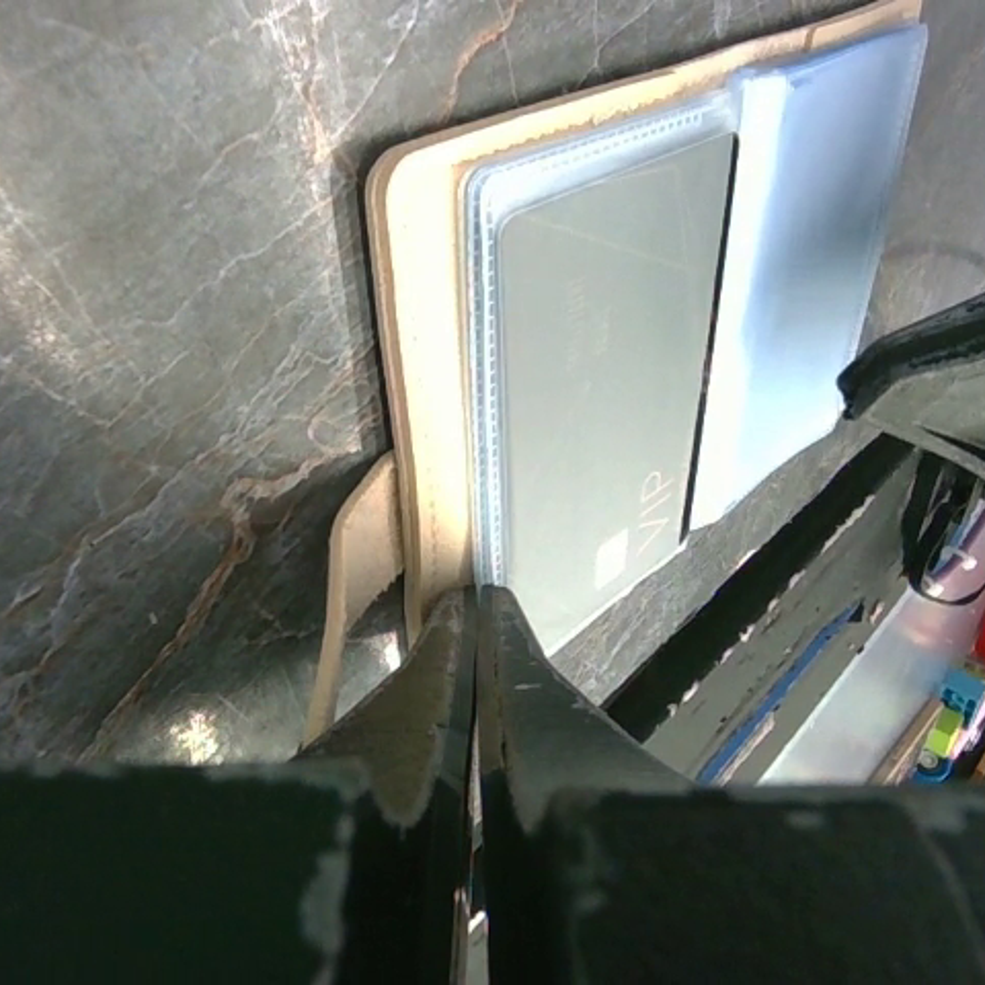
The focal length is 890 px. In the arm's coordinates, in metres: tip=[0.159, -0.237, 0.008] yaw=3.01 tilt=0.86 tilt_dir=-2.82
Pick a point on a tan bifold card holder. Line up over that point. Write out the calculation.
Tan bifold card holder: at (405, 524)
Going straight down, the gripper lands at: (455, 593)
Gap right in the picture ~ -0.013 m
Gap up in the picture ~ 0.020 m
Picture right, in the arm's axes = (cos(yaw), sin(yaw)) = (cos(3.01), sin(3.01)) = (-0.991, 0.131)
Picture up, in the arm's axes = (-sin(yaw), cos(yaw)) = (-0.131, -0.991)
Move = gap right * picture right + gap up * picture up = -0.013 * (-0.991, 0.131) + 0.020 * (-0.131, -0.991) = (0.010, -0.022) m
Goal = tip + move = (0.159, -0.237) + (0.010, -0.022) = (0.169, -0.259) m
Distance to move = sqrt(0.010**2 + (-0.022)**2) = 0.024 m
Lined up before moving (within 0.02 m)? 0.024 >= 0.02, so no
